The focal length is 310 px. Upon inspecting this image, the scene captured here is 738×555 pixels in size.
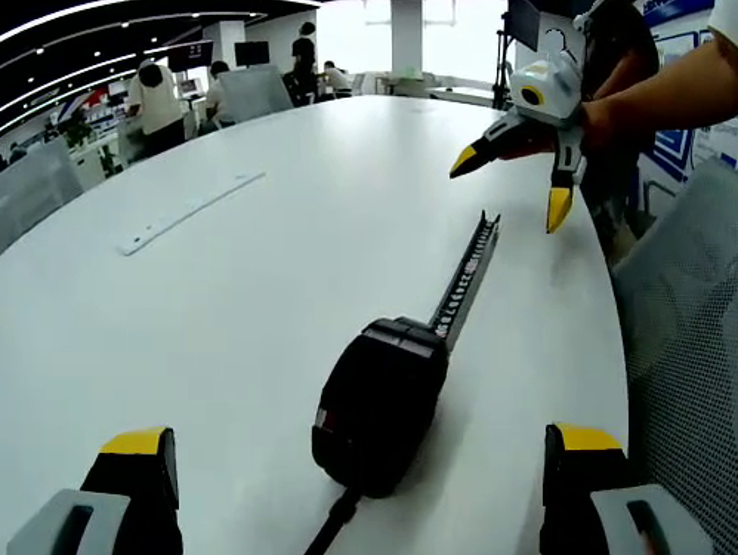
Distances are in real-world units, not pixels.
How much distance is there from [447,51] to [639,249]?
5.519 metres

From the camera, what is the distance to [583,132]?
0.890 ft

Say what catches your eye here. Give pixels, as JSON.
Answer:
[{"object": "grey mesh chair", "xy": [718, 317]}]

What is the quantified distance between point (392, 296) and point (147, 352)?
0.227 m

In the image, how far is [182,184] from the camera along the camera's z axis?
536mm

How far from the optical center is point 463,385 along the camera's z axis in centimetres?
20.3

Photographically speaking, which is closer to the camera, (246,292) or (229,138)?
(246,292)

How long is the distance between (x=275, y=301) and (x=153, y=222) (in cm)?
31.4

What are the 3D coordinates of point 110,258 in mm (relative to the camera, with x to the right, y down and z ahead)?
(-372, -27, 339)

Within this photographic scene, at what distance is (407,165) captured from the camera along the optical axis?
21.64 inches

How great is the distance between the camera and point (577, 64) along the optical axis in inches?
8.96

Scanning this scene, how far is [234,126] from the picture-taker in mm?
982

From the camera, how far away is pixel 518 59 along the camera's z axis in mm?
3411

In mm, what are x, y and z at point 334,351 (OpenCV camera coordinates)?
(-25, 55, 229)

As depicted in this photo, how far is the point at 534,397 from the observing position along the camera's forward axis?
0.621 feet

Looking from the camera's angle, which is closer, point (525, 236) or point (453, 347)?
point (453, 347)

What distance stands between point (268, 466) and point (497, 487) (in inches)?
5.40
